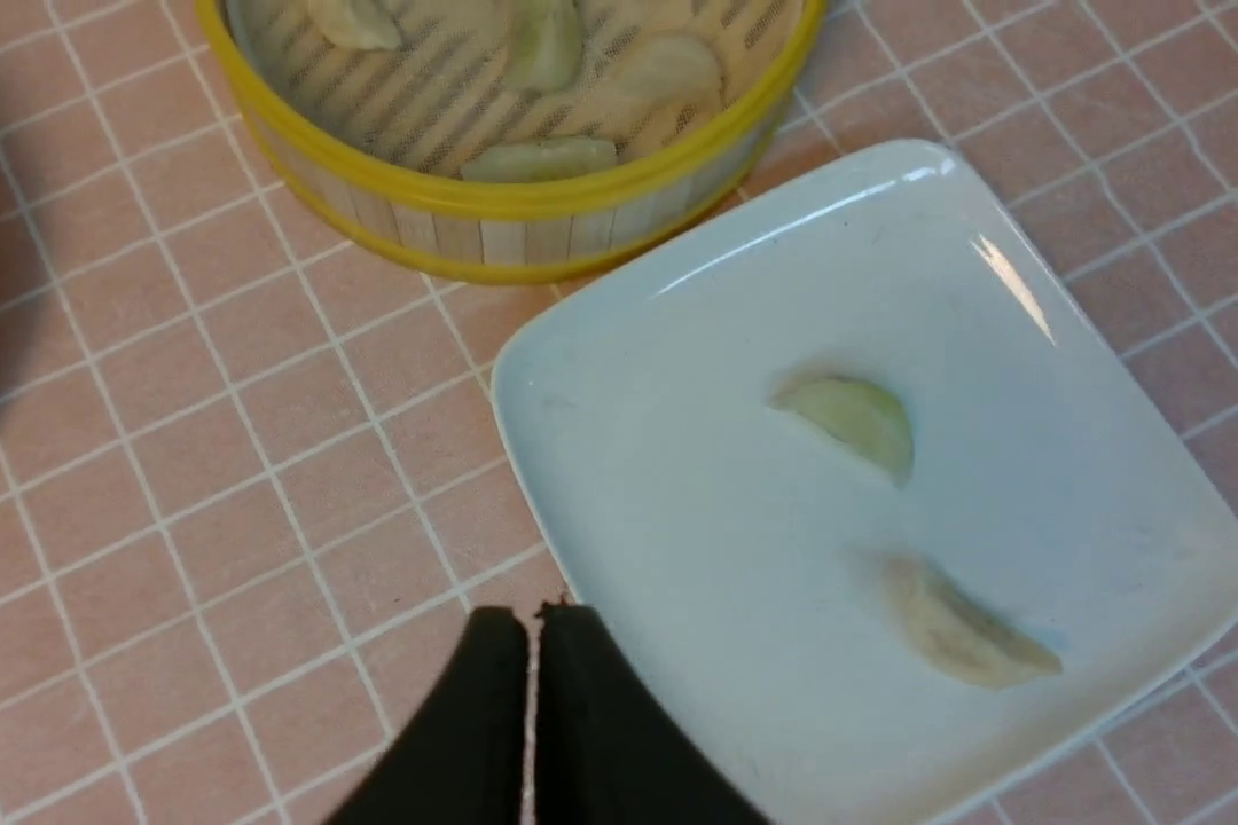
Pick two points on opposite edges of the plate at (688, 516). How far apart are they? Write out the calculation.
Physical size: about 24.3 cm
Edges: (670, 243), (1060, 758)
Apparent size = sqrt((1060 - 670)^2 + (758 - 243)^2) = 646 px
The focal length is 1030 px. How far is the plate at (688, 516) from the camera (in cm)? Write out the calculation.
Depth = focal length * physical size / apparent size = 1030 * 24.3 / 646 = 38.7 cm
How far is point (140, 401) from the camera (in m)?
0.43
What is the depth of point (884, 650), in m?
0.40
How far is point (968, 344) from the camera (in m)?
0.43
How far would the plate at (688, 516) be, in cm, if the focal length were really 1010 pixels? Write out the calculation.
Depth = focal length * physical size / apparent size = 1010 * 24.3 / 646 = 38.0 cm
